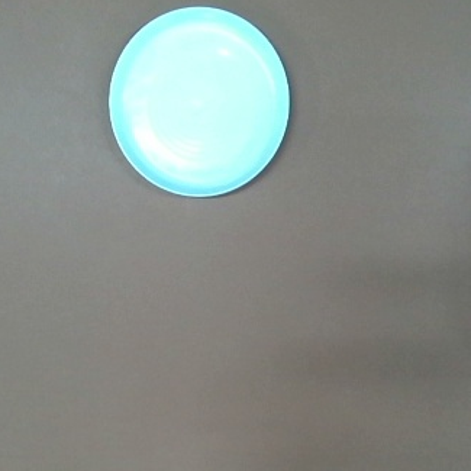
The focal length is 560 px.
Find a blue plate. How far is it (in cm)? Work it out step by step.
Pixel: (200, 84)
Opposite edges: (199, 7), (199, 196)
Size in the image = 196 - 7 = 189 px
Real size ≈ 18.5 cm
Distance from the camera = focal length * real size / size in the image = 560 * 18.5 / 189 = 54.8 cm
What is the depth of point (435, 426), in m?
0.65
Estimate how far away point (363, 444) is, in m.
0.66
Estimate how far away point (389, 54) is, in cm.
57.3
